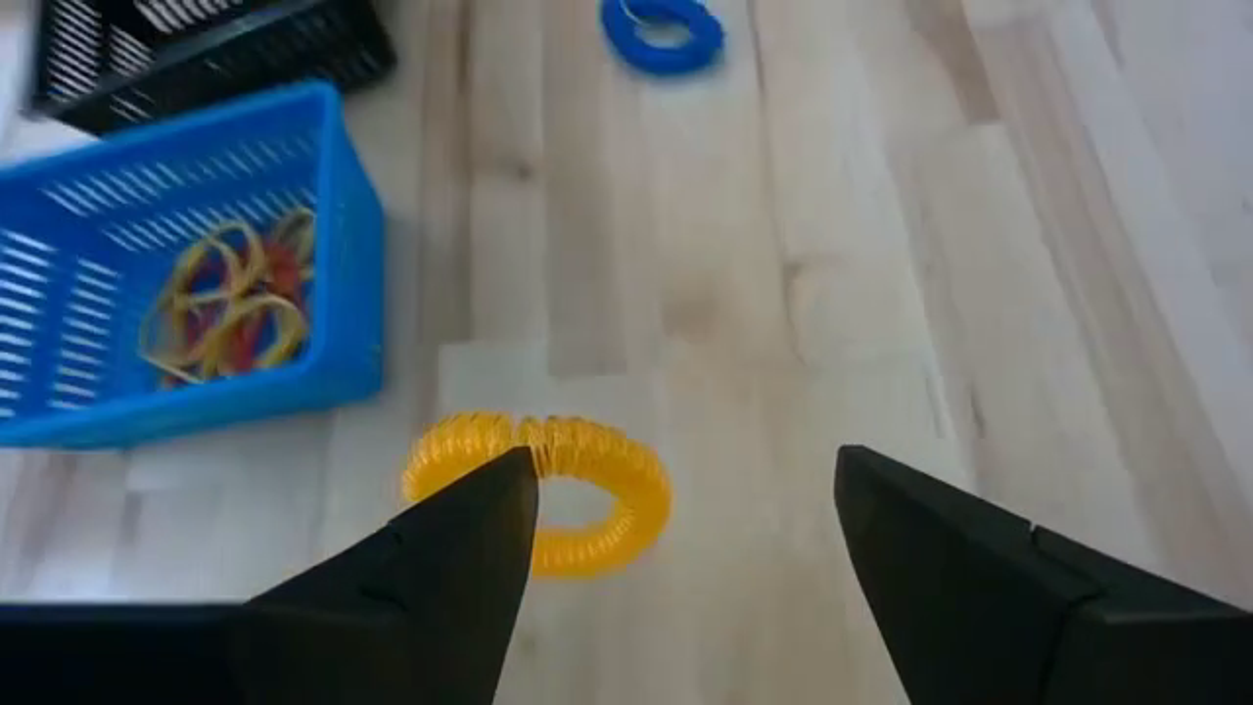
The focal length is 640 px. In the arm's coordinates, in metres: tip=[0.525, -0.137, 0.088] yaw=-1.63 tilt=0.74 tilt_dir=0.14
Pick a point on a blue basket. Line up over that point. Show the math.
Blue basket: pixel (106, 206)
Going straight down, the gripper lands at: (722, 532)
Offset right in the picture ≈ -0.240 m
Offset up in the picture ≈ 0.130 m
Picture right, in the arm's axes = (cos(yaw), sin(yaw)) = (cos(-1.63), sin(-1.63)) = (-0.059, -0.998)
Picture up, in the arm's axes = (-sin(yaw), cos(yaw)) = (0.998, -0.059)
Move = offset right * picture right + offset up * picture up = -0.240 * (-0.059, -0.998) + 0.130 * (0.998, -0.059) = (0.144, 0.232) m
Target = tip + move = (0.525, -0.137) + (0.144, 0.232) = (0.669, 0.095) m
Length of the move = sqrt(0.144^2 + 0.232^2) = 0.273 m
Lined up already (within 0.02 m)? 0.273 >= 0.02, so no
